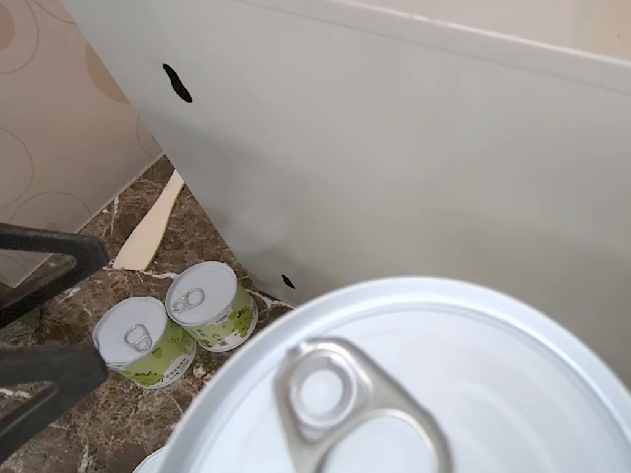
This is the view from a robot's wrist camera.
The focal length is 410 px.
the spot at x=264, y=10 depth (centimeters): 20.4
lens-to-spot at x=445, y=30 distance (centimeters): 15.2
the spot at x=546, y=15–the spot at x=393, y=96 distance (centimeters): 7.0
proximity winner the spot at x=393, y=96 vs the spot at x=459, y=82: spot at x=459, y=82
straight-line distance the spot at x=445, y=30 to the spot at x=356, y=60 (centimeters): 4.7
range to the spot at x=546, y=15 (centimeters): 14.0
3D distance between the spot at x=398, y=60 and the spot at x=459, y=82 (centimeters): 2.8
